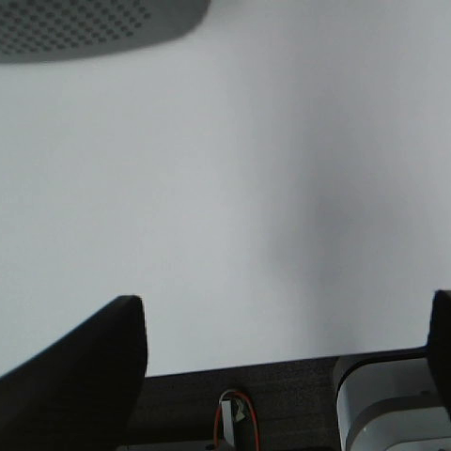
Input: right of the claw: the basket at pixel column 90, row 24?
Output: No.
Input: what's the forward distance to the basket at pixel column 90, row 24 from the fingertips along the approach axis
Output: Approximately 233 mm.
